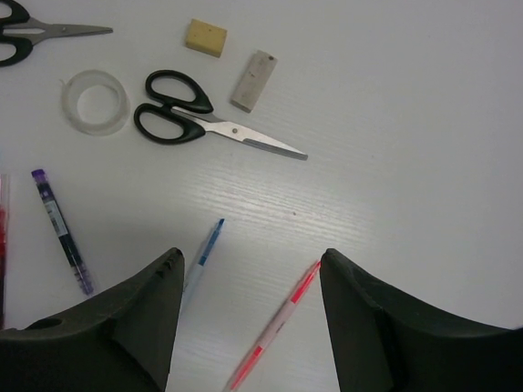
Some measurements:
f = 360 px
Starting at the tape roll near x=86, y=79 in the picture, which direction, left or right, leads horizontally to the beige eraser near x=206, y=38?
1. left
2. right
2
Suppose the photo is turned upside down. Does the blue pen near x=193, y=276 end up nearer the bottom than the beige eraser near x=206, y=38?
1. no
2. yes
1
Pulling a string tight with the blue pen near x=193, y=276 as the anchor and the tape roll near x=86, y=79 as the far end, which way does it stretch in the image, left or right?
1. right
2. left
2
